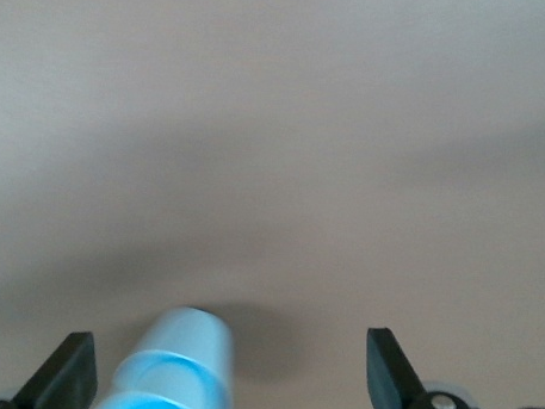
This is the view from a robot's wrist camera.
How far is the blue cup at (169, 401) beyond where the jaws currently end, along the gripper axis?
100 millimetres.
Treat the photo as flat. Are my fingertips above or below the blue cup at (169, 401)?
Above.
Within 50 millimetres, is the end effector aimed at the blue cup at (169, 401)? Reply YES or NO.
NO.
